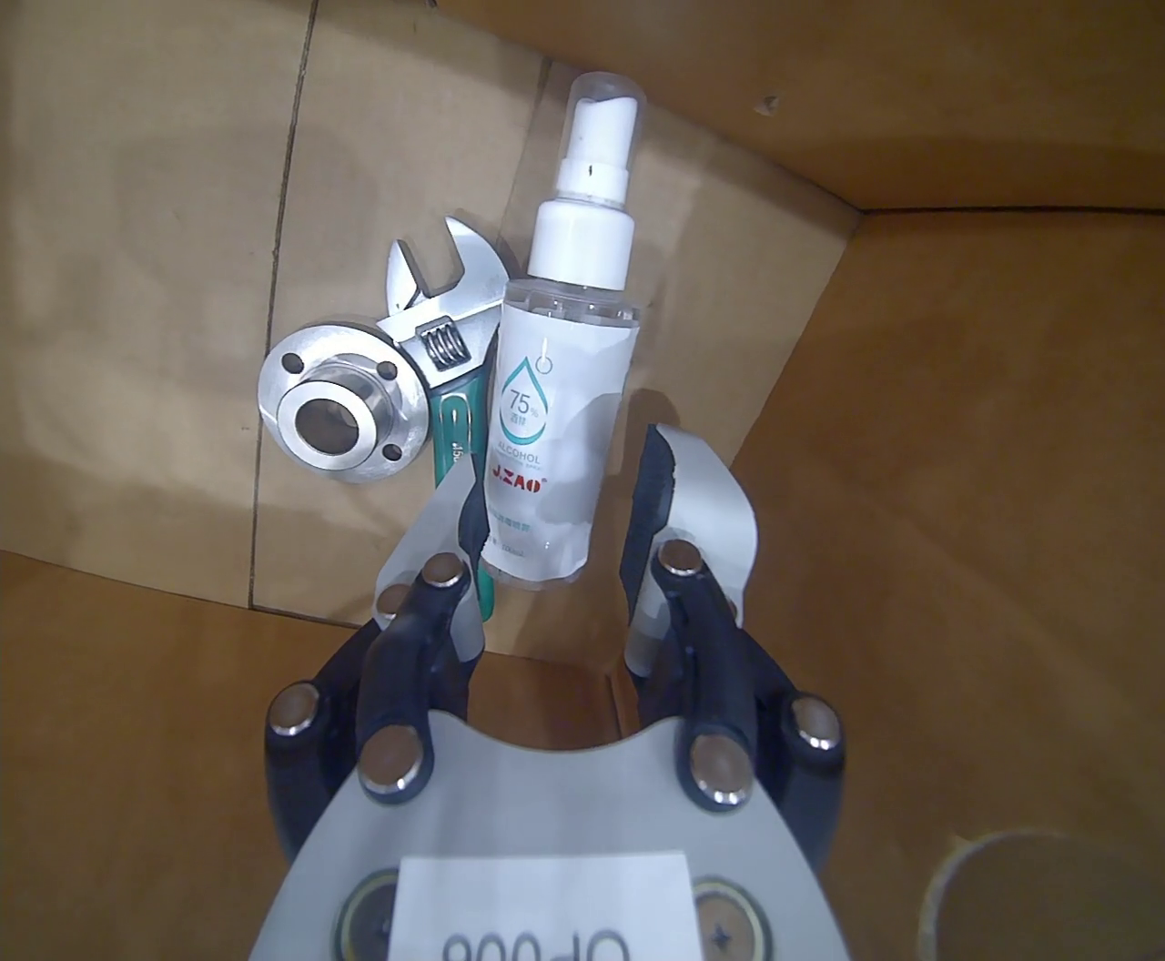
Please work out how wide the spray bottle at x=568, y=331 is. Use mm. 37
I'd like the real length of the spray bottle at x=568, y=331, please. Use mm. 145
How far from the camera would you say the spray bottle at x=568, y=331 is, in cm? 11.2
